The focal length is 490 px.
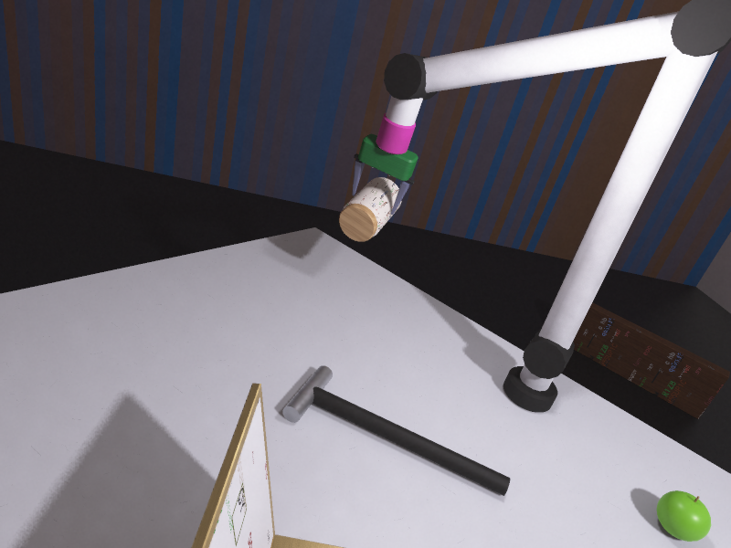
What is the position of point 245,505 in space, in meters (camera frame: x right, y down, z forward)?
(-0.096, 0.186, 0.395)

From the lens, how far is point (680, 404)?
88.61 inches

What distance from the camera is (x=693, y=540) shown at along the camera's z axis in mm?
651

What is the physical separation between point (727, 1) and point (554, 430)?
0.63 meters

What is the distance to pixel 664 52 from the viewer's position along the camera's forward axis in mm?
624

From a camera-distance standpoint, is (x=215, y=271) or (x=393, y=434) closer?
(x=393, y=434)

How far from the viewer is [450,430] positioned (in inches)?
29.64

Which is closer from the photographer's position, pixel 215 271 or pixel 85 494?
pixel 85 494

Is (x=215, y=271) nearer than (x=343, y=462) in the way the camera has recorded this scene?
No

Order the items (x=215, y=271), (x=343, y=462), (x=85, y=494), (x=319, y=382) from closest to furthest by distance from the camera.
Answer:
(x=85, y=494), (x=343, y=462), (x=319, y=382), (x=215, y=271)

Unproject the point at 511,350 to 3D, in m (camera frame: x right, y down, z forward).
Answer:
(0.296, 0.155, 1.002)

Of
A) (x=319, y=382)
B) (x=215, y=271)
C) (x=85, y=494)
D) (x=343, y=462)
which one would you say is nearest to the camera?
(x=85, y=494)

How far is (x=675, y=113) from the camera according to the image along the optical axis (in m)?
0.63

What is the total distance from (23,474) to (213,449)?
199 mm

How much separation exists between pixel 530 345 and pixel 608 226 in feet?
0.74

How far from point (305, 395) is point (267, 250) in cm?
49.8

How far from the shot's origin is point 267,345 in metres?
0.83

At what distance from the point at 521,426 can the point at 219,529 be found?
0.59 meters

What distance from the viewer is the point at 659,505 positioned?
0.68 meters

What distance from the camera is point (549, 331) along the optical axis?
2.621 ft

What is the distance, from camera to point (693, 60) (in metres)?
0.61

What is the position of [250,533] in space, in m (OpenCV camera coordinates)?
(-0.097, 0.220, 0.418)

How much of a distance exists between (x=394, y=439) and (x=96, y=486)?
367 mm
